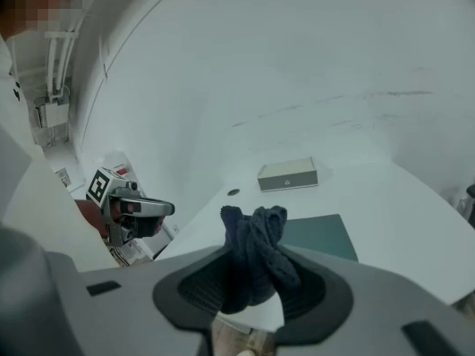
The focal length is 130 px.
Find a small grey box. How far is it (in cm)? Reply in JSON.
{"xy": [300, 173], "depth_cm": 47.8}
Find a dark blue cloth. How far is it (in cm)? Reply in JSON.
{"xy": [258, 263], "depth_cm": 8.9}
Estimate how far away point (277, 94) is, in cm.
49.0
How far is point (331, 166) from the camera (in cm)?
55.4
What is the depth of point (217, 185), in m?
0.77
